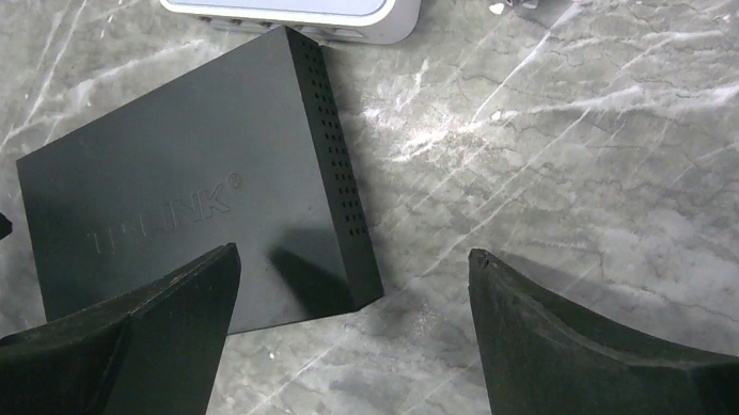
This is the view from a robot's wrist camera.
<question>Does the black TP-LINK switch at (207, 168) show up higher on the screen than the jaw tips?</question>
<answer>Yes.</answer>
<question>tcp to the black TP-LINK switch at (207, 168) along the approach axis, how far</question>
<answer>0.037 meters.</answer>
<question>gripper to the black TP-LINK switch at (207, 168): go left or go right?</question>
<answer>Left.</answer>
